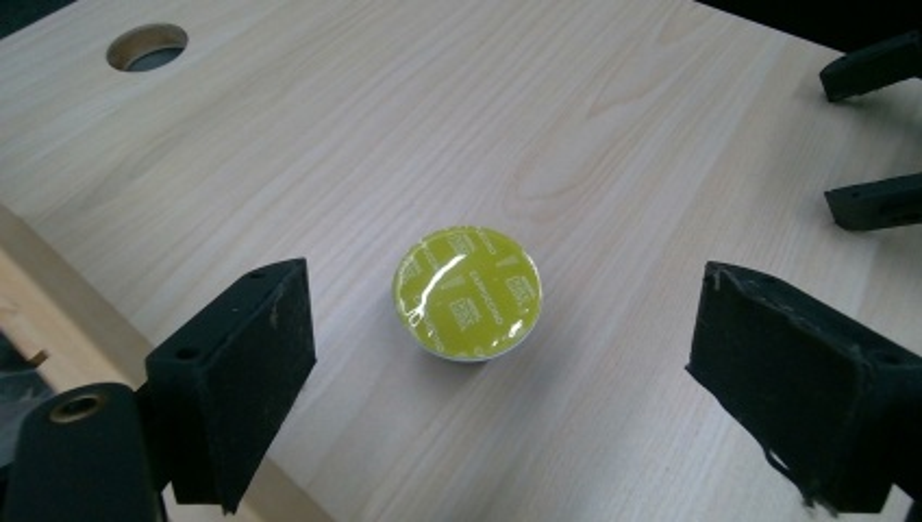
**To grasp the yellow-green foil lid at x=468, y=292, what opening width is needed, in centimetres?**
around 5.2 cm

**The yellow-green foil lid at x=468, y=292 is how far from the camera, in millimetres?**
around 168 mm

